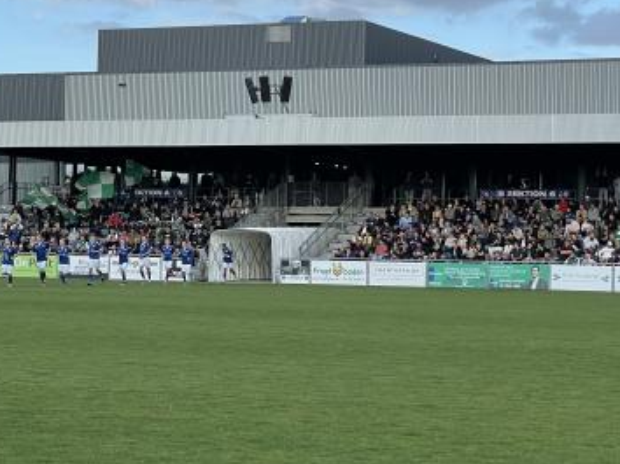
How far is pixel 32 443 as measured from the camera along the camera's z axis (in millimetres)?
14996

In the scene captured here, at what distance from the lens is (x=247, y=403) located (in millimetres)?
18543

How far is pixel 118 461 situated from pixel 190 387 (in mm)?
6354

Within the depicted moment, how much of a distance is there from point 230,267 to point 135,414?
5067 cm

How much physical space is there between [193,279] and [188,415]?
51124 millimetres

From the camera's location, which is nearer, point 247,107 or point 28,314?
point 28,314

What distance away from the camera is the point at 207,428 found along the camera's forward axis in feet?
53.4

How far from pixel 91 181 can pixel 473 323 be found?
45.4 metres

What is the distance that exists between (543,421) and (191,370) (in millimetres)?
7004

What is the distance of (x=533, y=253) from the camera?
64.4 metres

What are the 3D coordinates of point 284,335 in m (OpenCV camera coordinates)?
(-0.48, 1.97, 31.13)

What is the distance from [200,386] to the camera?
20.6 metres

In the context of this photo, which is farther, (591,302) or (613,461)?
(591,302)

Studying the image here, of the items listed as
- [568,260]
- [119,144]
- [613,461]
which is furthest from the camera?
[119,144]

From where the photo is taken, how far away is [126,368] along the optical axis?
23.1 meters

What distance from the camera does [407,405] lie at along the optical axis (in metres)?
18.6

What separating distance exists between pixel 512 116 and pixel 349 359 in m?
43.1

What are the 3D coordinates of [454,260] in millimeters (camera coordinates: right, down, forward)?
(5679, 1101, 64109)

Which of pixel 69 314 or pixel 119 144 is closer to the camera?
pixel 69 314

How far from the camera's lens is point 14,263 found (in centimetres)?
6956

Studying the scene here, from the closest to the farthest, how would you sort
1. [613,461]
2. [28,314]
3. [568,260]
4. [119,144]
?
1. [613,461]
2. [28,314]
3. [568,260]
4. [119,144]

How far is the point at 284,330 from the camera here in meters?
32.9

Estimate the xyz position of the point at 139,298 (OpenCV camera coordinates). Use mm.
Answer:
(-5046, 1965, 48369)
